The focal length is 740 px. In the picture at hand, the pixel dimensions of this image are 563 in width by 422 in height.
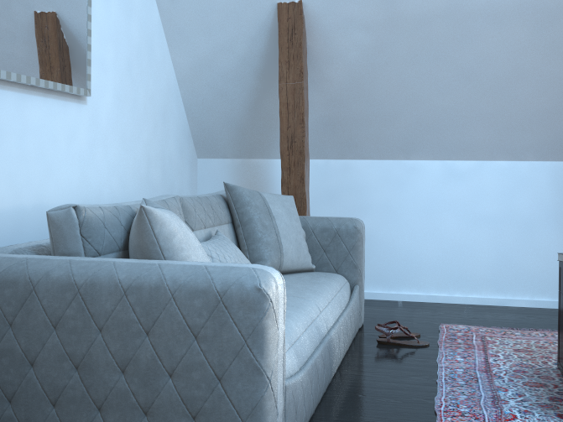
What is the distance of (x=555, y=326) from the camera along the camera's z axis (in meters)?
4.29

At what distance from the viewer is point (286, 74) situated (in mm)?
4421

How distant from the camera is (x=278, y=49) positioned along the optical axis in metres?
4.57

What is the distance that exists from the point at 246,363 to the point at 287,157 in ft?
8.71

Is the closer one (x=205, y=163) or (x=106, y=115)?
(x=106, y=115)

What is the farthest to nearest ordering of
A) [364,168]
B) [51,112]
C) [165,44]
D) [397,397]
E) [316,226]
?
[364,168] → [165,44] → [316,226] → [51,112] → [397,397]

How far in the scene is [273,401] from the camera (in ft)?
6.62

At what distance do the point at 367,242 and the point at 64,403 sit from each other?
3.26 metres

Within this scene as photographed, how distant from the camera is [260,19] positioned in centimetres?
444

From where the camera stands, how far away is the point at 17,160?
3.07 metres

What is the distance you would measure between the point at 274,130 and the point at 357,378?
226 centimetres

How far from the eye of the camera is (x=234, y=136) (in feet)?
16.8

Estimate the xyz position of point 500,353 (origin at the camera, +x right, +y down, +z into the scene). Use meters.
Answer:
(1.05, 0.69, 3.63)

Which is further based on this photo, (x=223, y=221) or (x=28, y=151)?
(x=223, y=221)

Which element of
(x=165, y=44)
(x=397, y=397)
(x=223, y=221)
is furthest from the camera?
(x=165, y=44)

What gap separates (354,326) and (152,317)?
6.53 feet

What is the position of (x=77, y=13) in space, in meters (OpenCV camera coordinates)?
(-0.96, -0.93, 3.46)

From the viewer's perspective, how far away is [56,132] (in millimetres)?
3378

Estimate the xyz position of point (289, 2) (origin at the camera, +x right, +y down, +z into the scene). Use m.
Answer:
(0.04, -1.22, 4.33)

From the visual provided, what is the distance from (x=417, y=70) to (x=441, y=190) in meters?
0.88

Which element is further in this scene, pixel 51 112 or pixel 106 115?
pixel 106 115

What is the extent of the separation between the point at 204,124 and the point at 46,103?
6.19 ft

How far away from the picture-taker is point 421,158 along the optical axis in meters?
4.97
